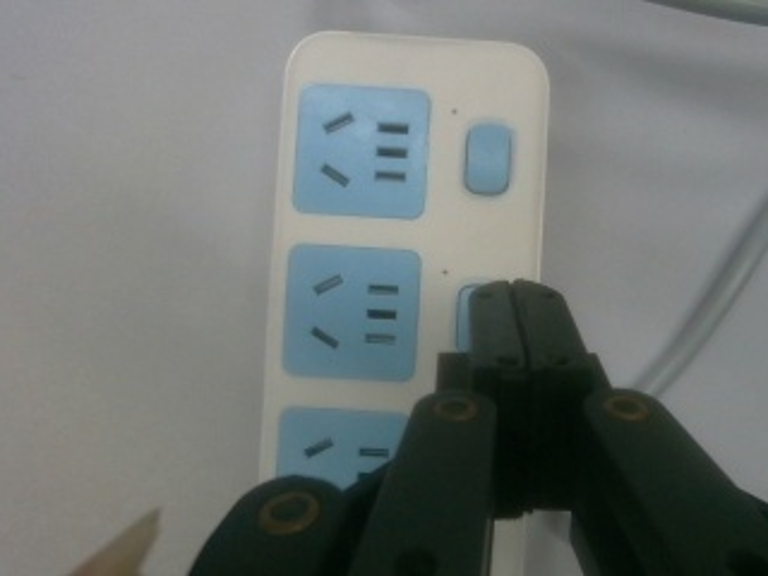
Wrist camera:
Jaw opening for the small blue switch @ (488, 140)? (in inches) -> Roughly 0.4 inches.
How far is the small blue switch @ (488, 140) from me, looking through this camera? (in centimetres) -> Roughly 13.7 centimetres.
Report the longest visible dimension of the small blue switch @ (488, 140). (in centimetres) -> Roughly 1.9 centimetres.
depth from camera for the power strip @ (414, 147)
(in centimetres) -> Roughly 13.7 centimetres.
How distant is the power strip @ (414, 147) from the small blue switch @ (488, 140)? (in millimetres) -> Roughly 20 millimetres.
